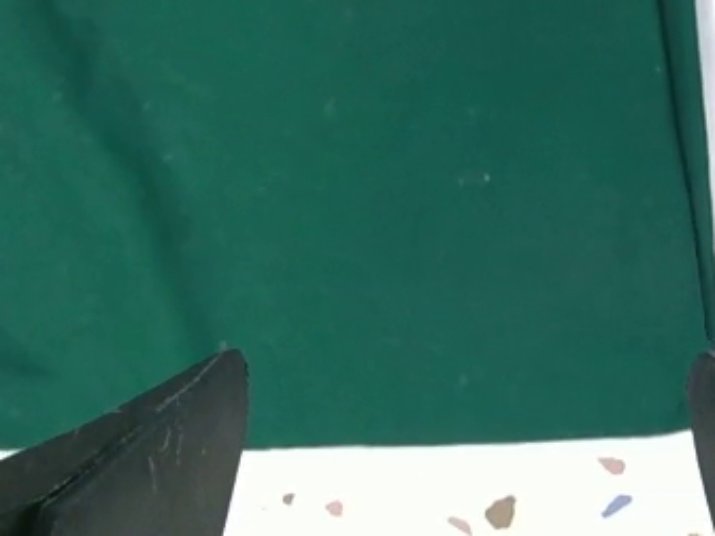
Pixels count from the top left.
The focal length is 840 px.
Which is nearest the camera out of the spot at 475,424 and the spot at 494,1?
the spot at 494,1
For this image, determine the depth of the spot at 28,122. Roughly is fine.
31 centimetres
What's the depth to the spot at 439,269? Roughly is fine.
28 centimetres
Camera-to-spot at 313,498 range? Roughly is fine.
36 centimetres
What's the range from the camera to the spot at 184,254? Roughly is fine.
31 centimetres
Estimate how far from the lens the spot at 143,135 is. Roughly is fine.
29 centimetres
